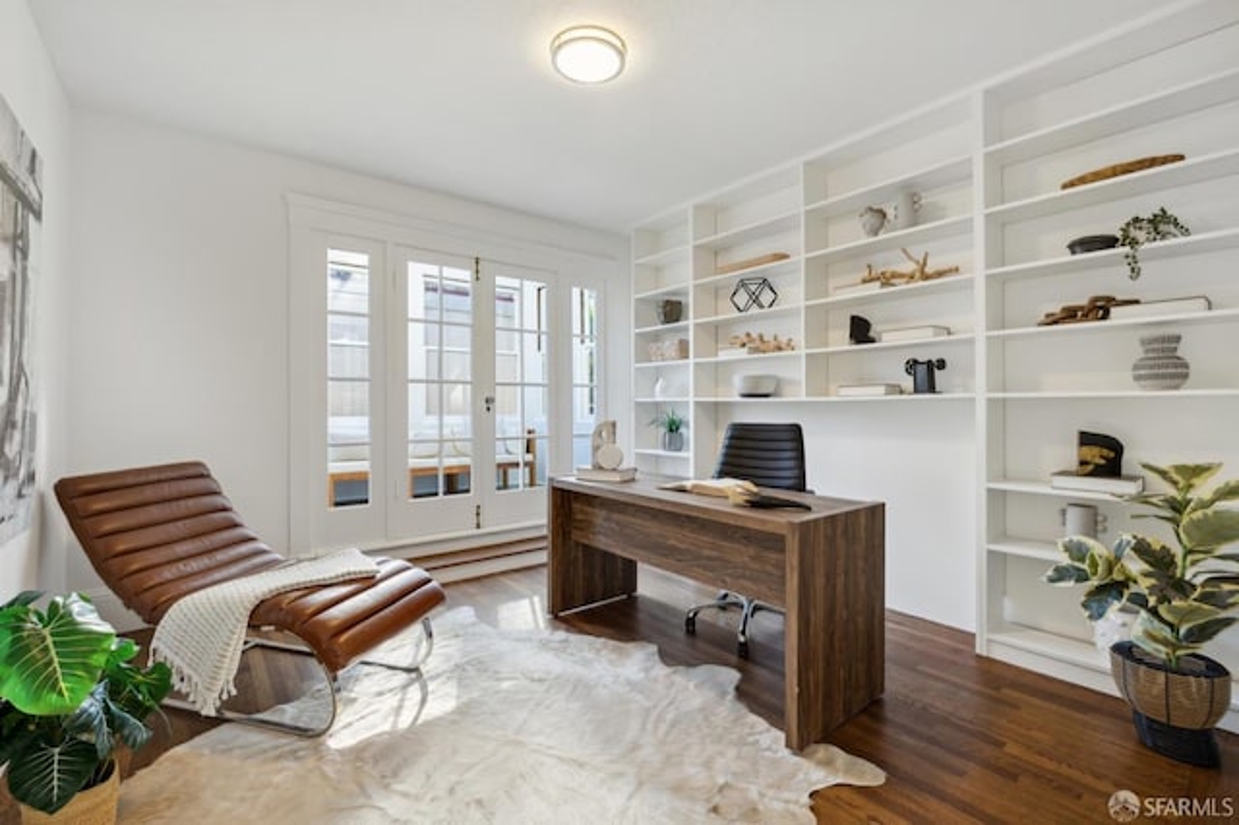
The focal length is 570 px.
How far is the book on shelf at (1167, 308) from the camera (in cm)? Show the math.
Opposite edges: (1110, 312), (1212, 302)
Physical size ≈ 37.5 cm
Size in the image = sqrt((1212 - 1110)^2 + (312 - 302)^2) = 102 px
Depth = focal length * physical size / size in the image = 570 * 37.5 / 102 = 209.6 cm
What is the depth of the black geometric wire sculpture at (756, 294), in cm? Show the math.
Opposite edges: (729, 294), (778, 294)
Physical size ≈ 33.2 cm
Size in the image = 778 - 729 = 49 px
Depth = focal length * physical size / size in the image = 570 * 33.2 / 49 = 386.2 cm
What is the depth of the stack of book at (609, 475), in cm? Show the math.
Opposite edges: (574, 475), (636, 475)
Physical size ≈ 29.9 cm
Size in the image = 636 - 574 = 62 px
Depth = focal length * physical size / size in the image = 570 * 29.9 / 62 = 274.9 cm
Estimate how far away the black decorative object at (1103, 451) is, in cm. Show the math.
Opposite edges: (1100, 432), (1100, 477)
Physical size ≈ 18.1 cm
Size in the image = 477 - 432 = 45 px
Depth = focal length * physical size / size in the image = 570 * 18.1 / 45 = 229.3 cm
